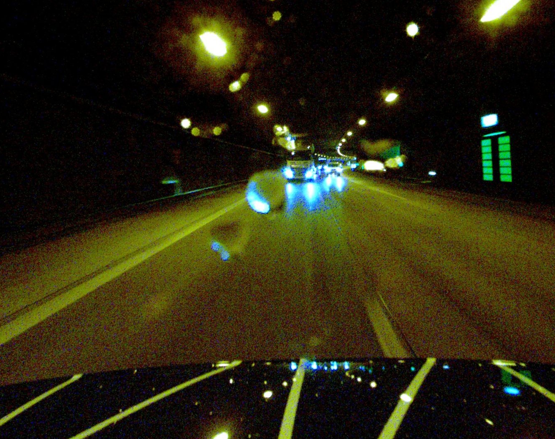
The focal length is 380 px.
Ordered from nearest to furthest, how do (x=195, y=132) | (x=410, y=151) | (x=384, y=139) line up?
(x=195, y=132) → (x=410, y=151) → (x=384, y=139)

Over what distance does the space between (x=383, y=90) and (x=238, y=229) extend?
436 inches

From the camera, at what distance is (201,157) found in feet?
79.7

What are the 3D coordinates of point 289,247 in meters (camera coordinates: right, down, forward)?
(0.25, 0.55, 7.85)

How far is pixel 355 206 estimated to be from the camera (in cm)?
1436

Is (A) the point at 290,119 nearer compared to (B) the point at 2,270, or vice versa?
(B) the point at 2,270

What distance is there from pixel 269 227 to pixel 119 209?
6648 mm

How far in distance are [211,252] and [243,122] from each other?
20.3 meters

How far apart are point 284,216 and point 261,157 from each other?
38158 mm

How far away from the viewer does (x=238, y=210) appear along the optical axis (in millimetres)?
14323

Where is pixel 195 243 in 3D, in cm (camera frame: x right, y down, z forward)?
(-180, 51, 863)

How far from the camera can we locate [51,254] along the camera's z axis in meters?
8.10

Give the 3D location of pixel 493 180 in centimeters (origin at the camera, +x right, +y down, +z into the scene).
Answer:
(1090, -193, 1818)

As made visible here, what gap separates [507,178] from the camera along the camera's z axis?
55.2 ft

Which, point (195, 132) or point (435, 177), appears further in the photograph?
point (435, 177)

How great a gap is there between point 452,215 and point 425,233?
121 inches

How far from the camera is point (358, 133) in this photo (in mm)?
43962

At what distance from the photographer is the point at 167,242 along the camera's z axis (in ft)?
29.5

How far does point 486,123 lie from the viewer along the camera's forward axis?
59.9ft

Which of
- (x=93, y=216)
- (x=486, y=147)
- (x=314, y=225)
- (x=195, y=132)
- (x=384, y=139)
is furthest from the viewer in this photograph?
(x=384, y=139)

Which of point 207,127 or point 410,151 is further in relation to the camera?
point 410,151

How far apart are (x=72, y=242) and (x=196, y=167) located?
1438 cm

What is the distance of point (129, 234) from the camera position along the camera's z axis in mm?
10071
